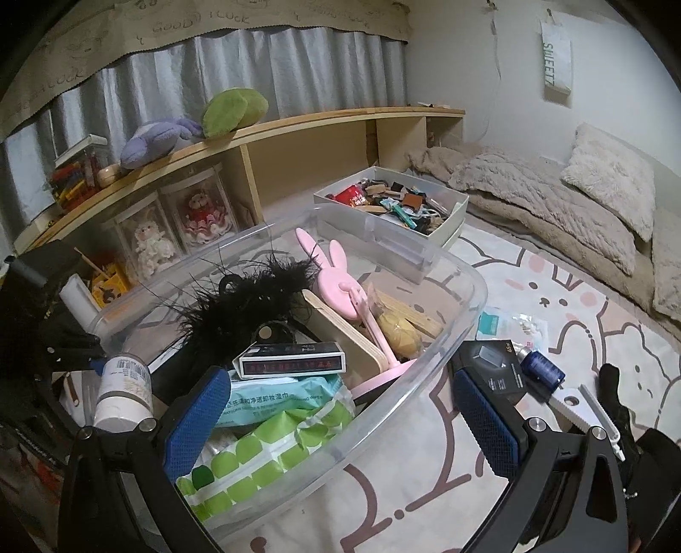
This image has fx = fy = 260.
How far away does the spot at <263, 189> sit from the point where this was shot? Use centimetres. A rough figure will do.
81 cm
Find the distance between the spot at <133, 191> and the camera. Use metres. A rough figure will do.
0.37 m
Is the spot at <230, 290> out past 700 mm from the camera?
no
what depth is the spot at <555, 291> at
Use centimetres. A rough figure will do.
47 cm
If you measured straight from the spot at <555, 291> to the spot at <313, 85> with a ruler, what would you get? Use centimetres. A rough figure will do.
103 cm
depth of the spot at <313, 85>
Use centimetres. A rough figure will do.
76 cm
